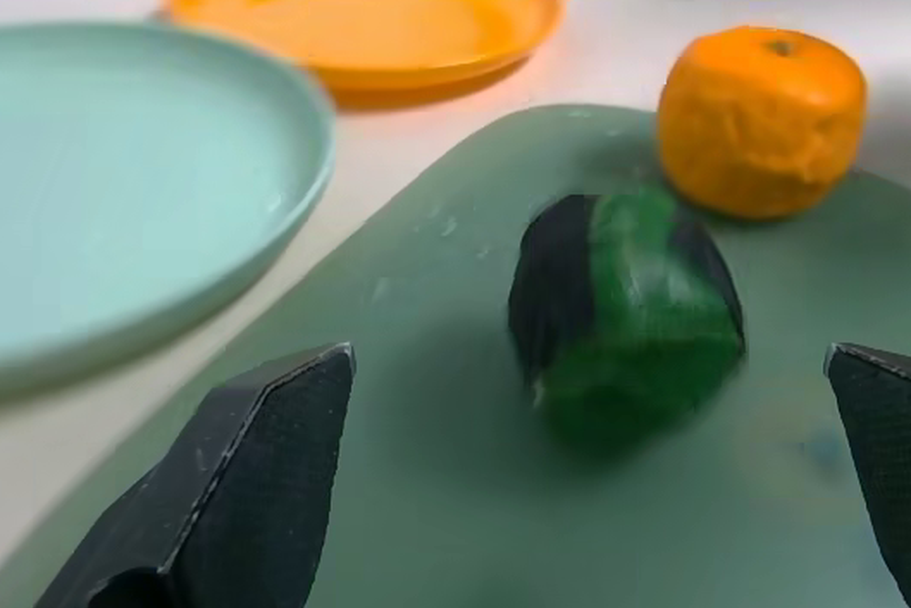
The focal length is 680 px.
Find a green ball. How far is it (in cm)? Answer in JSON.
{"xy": [627, 316], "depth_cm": 13.7}
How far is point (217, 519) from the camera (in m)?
0.062
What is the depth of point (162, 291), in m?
0.199
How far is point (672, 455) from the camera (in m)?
0.170
